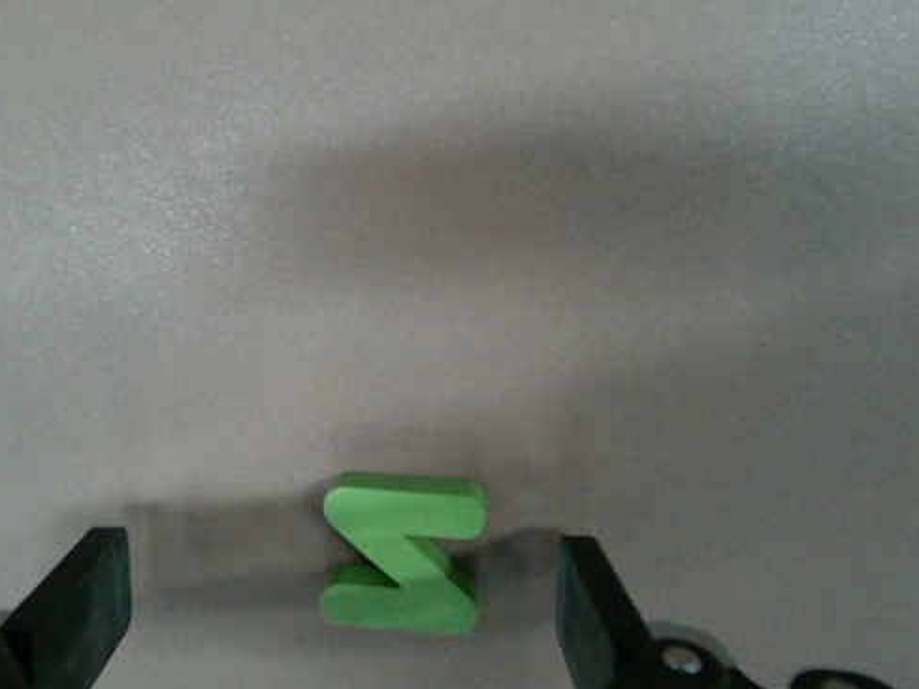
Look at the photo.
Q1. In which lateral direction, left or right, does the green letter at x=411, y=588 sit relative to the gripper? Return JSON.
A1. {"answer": "right"}

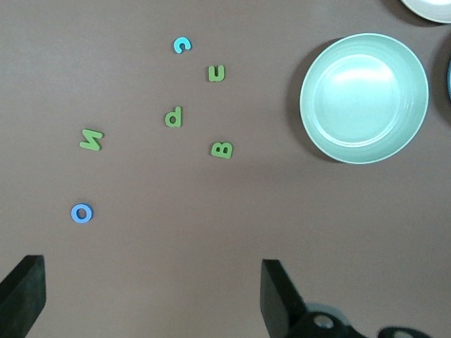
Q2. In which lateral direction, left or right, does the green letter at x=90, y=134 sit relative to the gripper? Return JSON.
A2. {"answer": "left"}

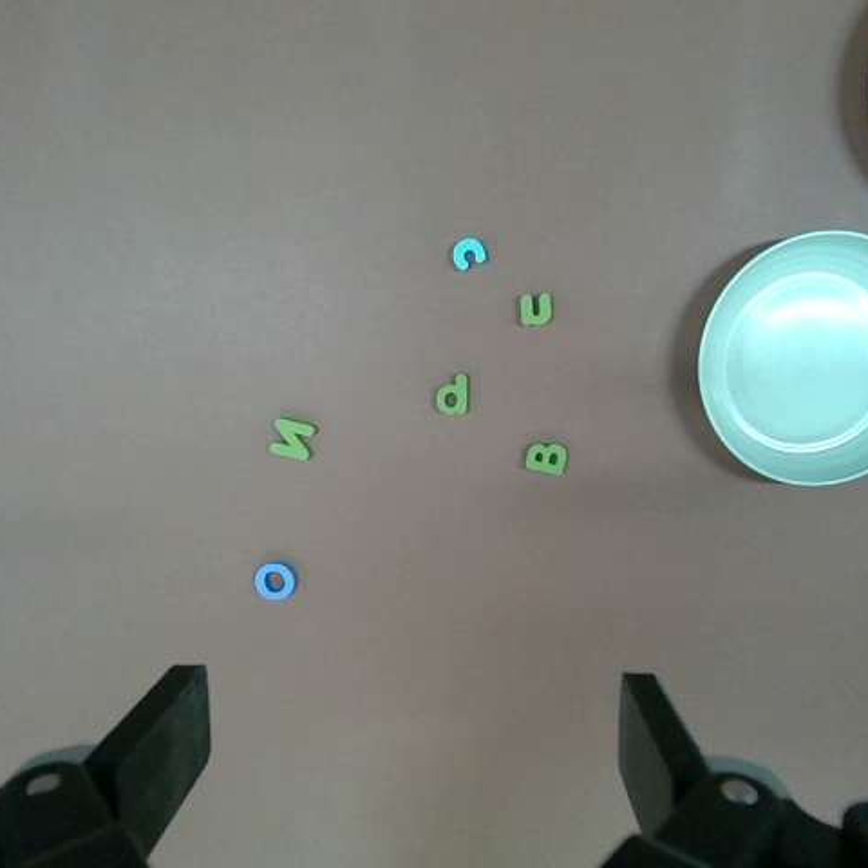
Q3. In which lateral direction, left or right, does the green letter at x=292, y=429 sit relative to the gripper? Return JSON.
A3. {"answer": "left"}

